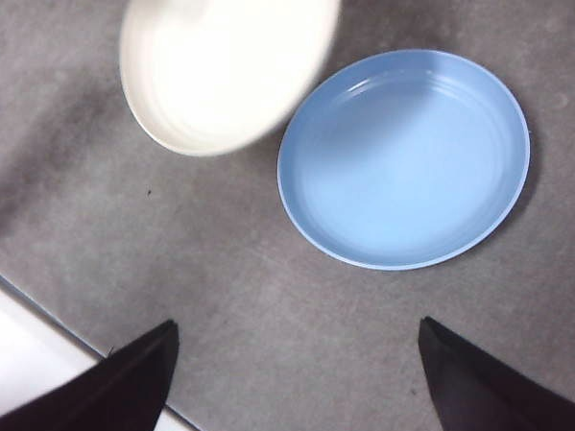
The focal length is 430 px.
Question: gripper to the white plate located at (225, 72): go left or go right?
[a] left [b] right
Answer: a

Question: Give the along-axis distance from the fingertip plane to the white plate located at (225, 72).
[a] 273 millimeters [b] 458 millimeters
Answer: a

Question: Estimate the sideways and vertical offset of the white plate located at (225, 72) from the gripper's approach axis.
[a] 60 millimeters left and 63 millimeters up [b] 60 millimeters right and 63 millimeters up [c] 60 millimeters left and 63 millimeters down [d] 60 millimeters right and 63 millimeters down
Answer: a

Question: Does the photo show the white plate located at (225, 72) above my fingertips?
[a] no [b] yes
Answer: b

